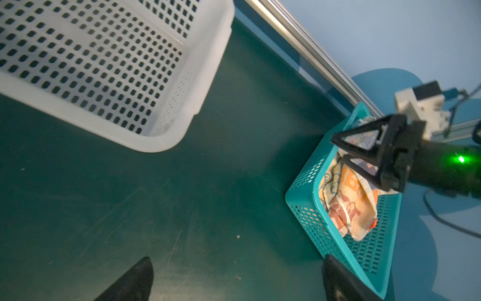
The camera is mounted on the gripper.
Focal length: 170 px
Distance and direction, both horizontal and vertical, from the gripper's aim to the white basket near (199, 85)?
Translate 4.1 centimetres left and 6.9 centimetres up.
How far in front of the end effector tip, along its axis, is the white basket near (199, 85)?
13.9 centimetres or so.
